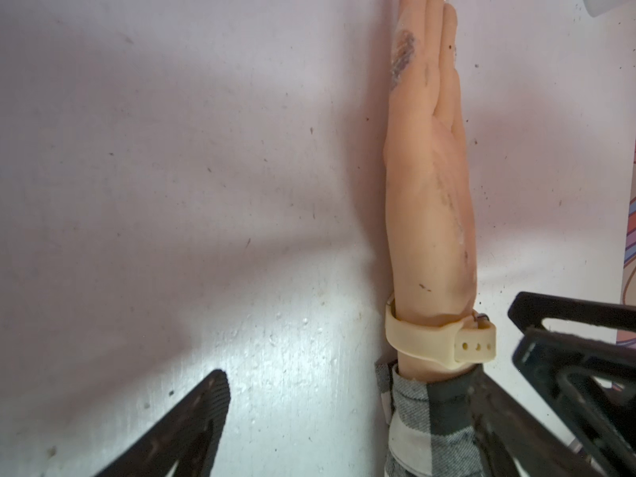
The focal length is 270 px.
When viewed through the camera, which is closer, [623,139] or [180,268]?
[180,268]

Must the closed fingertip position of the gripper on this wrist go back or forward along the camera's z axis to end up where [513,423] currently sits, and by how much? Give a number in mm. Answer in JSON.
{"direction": "back", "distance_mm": 30}

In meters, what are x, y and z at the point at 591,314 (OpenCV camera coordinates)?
(0.139, 0.036, 0.123)

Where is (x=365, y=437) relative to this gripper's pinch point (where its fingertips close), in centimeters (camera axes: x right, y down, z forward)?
(2.1, 6.5, 6.8)

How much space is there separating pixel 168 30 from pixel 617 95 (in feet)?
1.856

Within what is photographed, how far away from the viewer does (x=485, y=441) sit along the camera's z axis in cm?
8.0

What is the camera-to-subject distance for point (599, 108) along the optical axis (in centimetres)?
31.0

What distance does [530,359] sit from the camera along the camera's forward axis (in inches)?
3.84

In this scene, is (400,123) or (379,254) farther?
(379,254)

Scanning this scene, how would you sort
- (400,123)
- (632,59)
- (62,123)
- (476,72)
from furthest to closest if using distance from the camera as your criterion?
1. (632,59)
2. (476,72)
3. (400,123)
4. (62,123)

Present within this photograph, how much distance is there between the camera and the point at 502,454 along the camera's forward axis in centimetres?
7.5

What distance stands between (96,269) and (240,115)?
0.237ft

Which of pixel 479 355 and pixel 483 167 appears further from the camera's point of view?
pixel 483 167

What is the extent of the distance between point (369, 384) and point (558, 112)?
1.029 feet

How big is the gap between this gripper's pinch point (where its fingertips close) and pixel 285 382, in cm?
4.9

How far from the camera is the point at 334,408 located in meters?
0.150

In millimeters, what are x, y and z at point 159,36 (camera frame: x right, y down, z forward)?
(-54, -66, 97)

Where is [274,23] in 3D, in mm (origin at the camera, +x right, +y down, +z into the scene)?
(-18, -85, 113)

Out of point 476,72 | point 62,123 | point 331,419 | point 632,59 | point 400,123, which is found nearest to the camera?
point 62,123

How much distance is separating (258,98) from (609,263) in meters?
0.569

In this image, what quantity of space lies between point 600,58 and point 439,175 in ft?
1.290

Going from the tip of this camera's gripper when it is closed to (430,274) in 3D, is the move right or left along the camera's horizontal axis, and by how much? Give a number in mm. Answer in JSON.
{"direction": "right", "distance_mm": 46}

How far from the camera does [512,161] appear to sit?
21.4cm

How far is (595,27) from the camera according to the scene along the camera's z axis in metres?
0.287

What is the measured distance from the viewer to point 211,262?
0.113 meters

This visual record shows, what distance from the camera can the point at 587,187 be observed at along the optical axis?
0.308 metres
